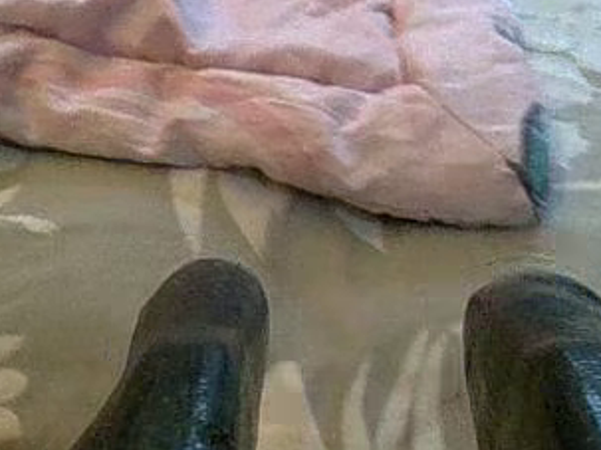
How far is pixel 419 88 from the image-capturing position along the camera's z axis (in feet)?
0.912

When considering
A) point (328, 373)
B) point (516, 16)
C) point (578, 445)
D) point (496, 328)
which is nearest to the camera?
point (578, 445)

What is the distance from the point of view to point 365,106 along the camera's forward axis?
0.905ft

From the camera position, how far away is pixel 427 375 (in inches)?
9.84

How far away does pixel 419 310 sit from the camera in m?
0.258

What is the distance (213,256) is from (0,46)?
0.366 feet

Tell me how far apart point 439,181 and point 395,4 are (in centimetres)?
10.3

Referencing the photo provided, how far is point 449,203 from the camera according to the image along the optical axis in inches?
10.35

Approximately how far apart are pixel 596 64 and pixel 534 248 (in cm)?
11.1

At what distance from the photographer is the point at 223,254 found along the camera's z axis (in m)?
0.269

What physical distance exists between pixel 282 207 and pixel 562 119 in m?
0.116

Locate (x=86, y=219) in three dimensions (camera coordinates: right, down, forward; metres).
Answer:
(-0.074, -0.002, 0.278)

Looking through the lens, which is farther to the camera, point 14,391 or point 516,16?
point 516,16

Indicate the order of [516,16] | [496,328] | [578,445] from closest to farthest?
[578,445] < [496,328] < [516,16]

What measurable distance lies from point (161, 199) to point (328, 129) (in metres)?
0.063

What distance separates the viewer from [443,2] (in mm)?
325

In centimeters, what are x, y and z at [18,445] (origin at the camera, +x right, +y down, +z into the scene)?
(-9.2, 7.2, 25.8)

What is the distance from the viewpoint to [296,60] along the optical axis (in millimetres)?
292

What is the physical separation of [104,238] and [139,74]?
0.205 ft

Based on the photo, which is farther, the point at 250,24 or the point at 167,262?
the point at 250,24

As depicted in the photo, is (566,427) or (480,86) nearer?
(566,427)

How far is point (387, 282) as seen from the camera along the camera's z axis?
0.263m

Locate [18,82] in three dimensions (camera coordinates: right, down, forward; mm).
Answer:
(-102, -51, 291)
